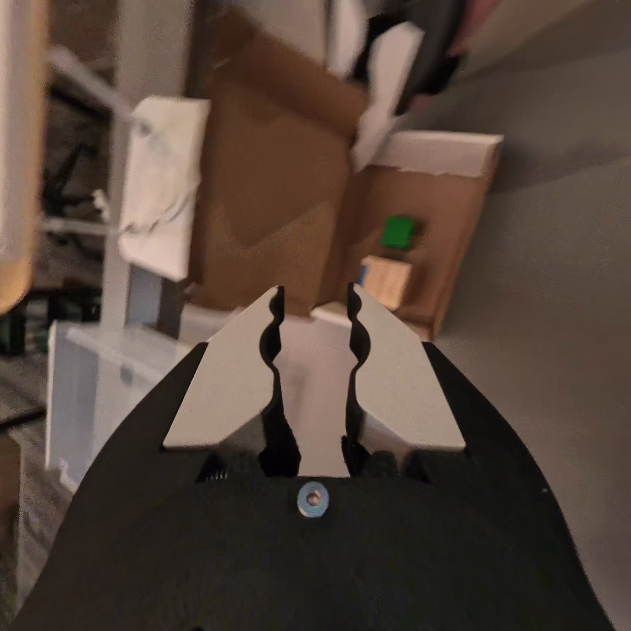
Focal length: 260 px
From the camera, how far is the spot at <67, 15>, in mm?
That's 1556 mm.

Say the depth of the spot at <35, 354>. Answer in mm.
Depth: 2069 mm.

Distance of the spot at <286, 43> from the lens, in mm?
Maybe 140 mm.

